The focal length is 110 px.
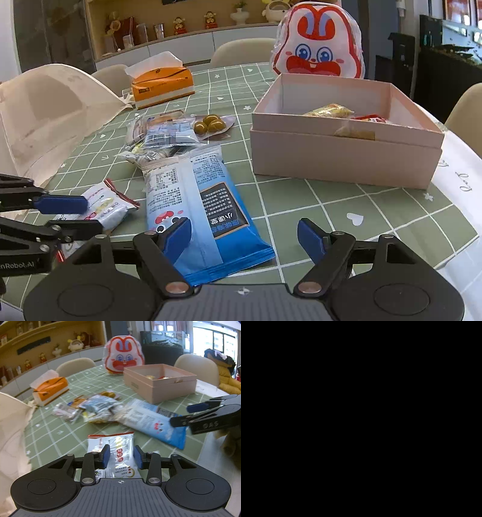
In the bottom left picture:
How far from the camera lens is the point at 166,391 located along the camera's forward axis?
285mm

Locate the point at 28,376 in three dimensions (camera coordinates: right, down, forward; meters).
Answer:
(-1.006, -0.475, 0.851)

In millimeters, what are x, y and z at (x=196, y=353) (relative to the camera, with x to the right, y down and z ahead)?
(2144, -1895, 2201)

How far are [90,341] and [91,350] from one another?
0.963 feet

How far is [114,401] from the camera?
29.2 cm

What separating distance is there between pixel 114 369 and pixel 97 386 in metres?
0.144

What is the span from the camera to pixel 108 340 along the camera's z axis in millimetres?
2531

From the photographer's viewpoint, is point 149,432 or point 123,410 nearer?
point 149,432

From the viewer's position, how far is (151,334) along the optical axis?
6.004ft

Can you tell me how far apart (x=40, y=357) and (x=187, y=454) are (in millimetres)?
1660

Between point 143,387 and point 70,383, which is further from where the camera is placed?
point 70,383

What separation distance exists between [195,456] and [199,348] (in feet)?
11.600

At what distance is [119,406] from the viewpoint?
0.271 meters

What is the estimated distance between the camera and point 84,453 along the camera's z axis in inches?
7.55

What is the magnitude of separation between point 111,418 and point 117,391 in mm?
170

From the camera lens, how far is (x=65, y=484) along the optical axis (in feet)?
0.172

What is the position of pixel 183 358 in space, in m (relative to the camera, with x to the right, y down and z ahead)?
(0.495, -0.490, 0.686)

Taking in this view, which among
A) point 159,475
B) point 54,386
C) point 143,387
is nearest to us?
point 159,475

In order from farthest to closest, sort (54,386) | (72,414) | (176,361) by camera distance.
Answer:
(176,361) > (54,386) > (72,414)

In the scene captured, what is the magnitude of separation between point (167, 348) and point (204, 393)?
1905 mm

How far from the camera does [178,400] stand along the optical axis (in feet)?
0.973

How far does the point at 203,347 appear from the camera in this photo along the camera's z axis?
78.13 inches

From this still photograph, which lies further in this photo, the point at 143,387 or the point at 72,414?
the point at 143,387
